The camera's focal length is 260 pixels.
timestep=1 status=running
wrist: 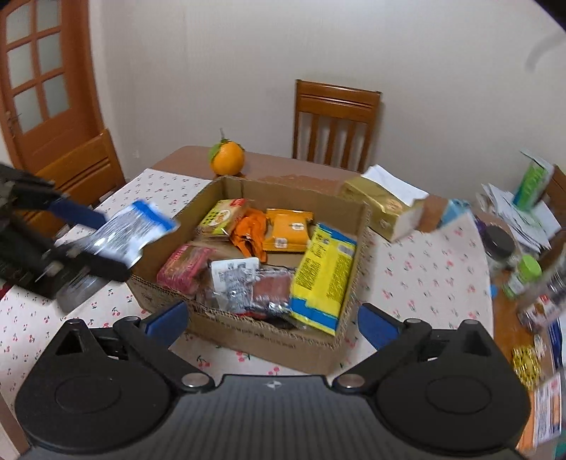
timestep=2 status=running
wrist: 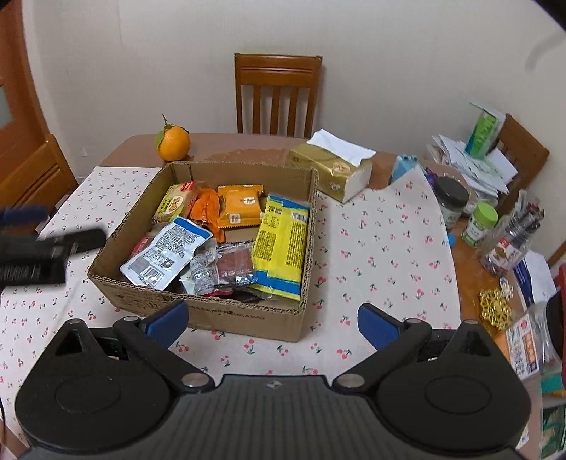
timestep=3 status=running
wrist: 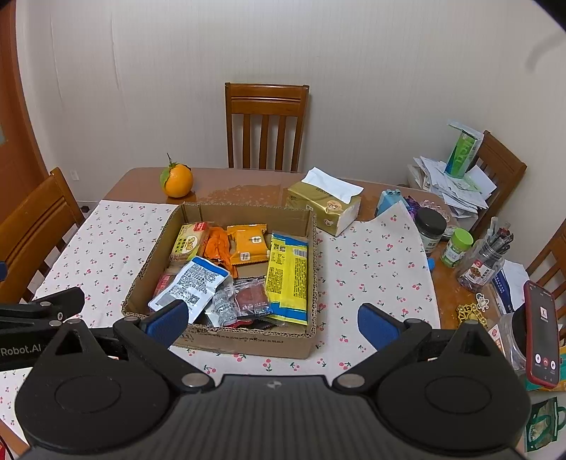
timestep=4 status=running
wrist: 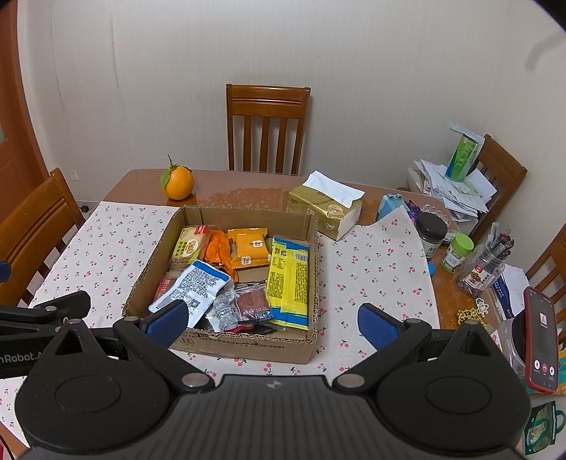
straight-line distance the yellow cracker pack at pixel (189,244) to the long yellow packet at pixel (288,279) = 7.0 inches
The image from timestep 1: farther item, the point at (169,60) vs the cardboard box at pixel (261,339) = the point at (169,60)
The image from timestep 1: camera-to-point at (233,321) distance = 9.0 inches
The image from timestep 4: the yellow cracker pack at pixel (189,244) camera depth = 17.0 inches
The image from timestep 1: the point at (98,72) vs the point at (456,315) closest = the point at (456,315)
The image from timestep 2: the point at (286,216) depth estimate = 14.6 inches
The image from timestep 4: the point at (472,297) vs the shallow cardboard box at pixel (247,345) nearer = the shallow cardboard box at pixel (247,345)
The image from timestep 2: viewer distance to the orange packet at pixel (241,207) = 14.9 inches
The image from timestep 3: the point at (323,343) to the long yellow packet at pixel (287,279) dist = 4.3 inches
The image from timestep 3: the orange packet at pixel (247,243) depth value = 17.4 inches
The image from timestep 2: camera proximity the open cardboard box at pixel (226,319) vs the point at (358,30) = the open cardboard box at pixel (226,319)
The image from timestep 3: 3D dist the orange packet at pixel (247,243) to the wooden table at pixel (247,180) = 10.7 inches
